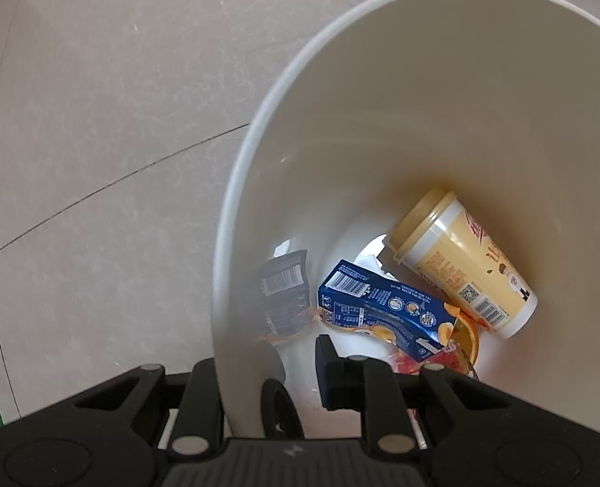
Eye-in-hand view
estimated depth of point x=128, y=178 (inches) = 13
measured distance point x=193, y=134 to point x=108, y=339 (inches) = 9
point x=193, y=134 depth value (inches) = 13
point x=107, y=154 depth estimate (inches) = 14
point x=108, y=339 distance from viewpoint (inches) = 12
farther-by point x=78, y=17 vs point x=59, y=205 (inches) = 2
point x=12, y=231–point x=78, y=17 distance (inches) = 14
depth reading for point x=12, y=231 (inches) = 14
